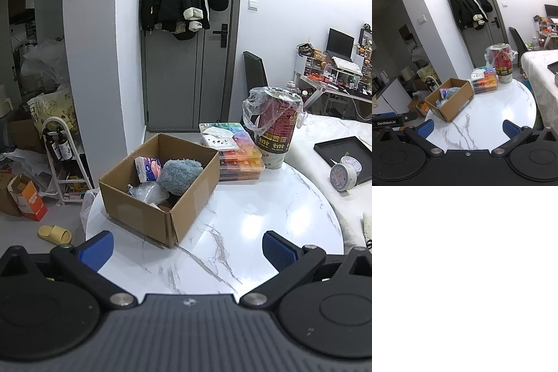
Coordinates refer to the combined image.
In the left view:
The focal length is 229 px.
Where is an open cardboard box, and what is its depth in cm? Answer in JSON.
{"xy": [142, 213], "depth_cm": 36.0}
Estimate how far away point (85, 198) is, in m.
1.019
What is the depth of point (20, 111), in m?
1.354
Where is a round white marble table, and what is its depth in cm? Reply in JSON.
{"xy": [246, 219], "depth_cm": 45.8}
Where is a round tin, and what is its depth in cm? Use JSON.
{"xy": [343, 176], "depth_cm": 88.2}
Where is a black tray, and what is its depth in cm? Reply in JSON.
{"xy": [368, 162], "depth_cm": 107.1}
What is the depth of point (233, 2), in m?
1.393
